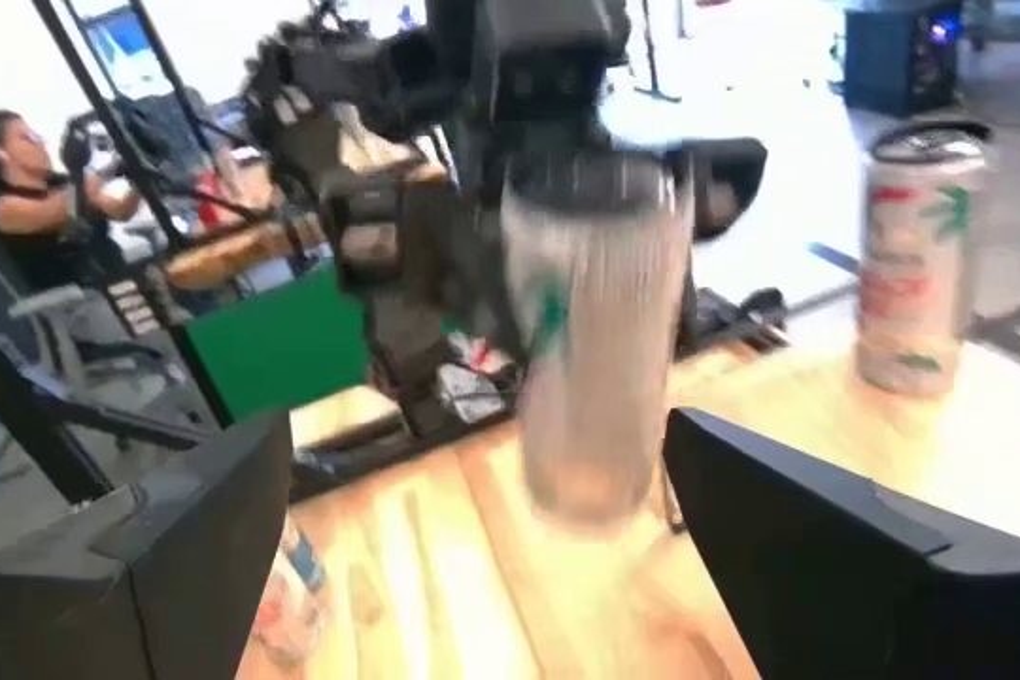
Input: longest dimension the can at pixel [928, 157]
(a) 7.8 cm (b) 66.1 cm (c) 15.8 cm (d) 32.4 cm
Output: c
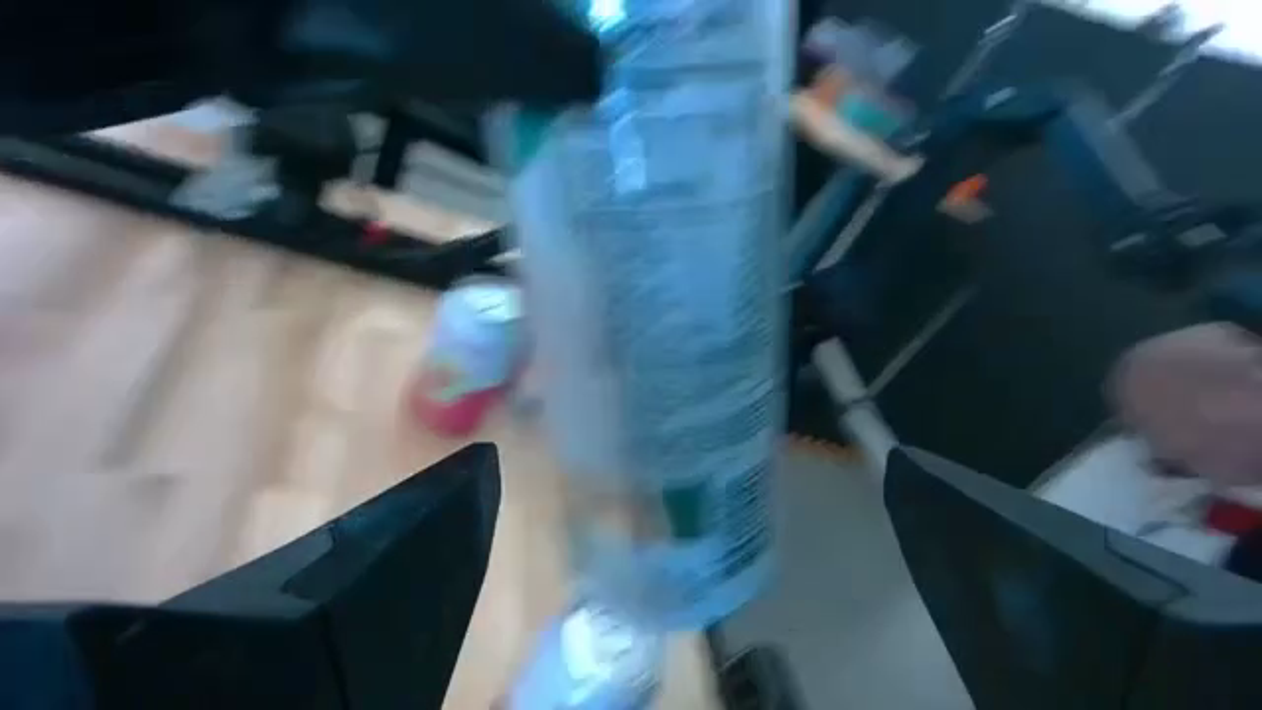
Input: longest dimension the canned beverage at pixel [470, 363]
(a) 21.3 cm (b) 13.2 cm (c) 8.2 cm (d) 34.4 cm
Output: b
